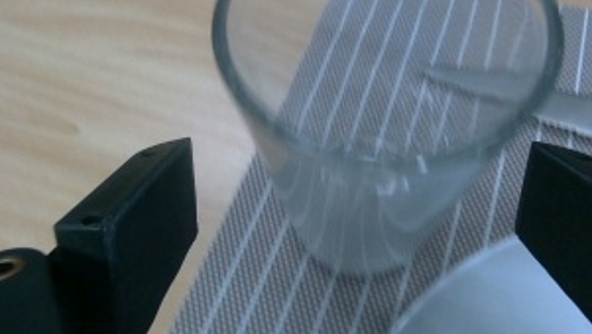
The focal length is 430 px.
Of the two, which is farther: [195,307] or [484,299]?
[195,307]

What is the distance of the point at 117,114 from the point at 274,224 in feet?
0.32

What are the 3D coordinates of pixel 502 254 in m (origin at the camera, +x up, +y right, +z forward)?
(-0.030, 0.071, 0.145)

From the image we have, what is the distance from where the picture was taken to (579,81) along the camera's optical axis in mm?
186

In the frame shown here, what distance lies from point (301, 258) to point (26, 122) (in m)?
0.15

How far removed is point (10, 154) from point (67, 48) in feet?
0.21

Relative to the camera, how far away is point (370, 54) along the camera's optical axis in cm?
20.2

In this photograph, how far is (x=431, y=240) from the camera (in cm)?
16.6

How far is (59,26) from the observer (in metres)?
0.24

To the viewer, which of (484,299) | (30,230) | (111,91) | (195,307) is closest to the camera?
(484,299)

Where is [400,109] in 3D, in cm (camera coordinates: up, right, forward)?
(2.6, 4.7, 19.0)

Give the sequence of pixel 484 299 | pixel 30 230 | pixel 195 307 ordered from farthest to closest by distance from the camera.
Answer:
pixel 30 230, pixel 195 307, pixel 484 299

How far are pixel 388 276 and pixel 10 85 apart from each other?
20.9 cm

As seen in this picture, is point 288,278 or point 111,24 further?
point 111,24

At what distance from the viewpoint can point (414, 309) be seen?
0.14 meters

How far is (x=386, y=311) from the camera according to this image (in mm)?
157

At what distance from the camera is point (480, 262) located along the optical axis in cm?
14.4

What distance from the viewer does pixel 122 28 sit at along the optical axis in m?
0.23

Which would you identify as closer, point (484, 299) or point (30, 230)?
point (484, 299)

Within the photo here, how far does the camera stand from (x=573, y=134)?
17.6 cm

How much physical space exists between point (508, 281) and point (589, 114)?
86 millimetres

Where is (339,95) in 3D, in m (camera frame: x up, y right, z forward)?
(0.034, 0.020, 0.197)

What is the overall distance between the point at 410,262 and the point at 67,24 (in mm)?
218
